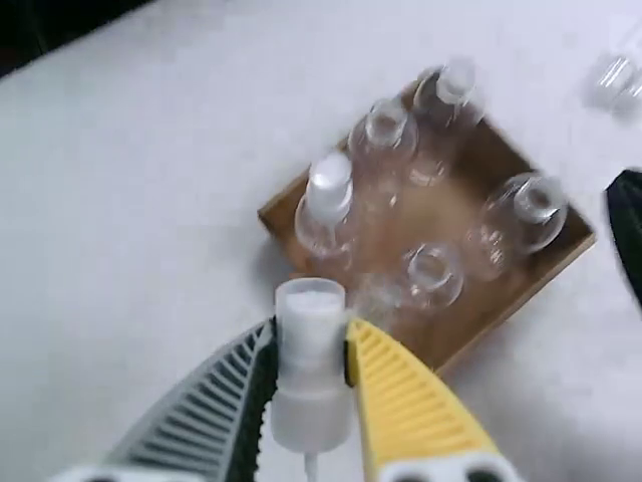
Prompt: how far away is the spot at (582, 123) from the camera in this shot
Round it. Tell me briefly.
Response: Its depth is about 35 centimeters.

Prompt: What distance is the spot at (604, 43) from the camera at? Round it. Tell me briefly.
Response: That's 36 centimeters.

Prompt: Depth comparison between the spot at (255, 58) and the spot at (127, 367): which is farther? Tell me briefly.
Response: Probably the spot at (255, 58).

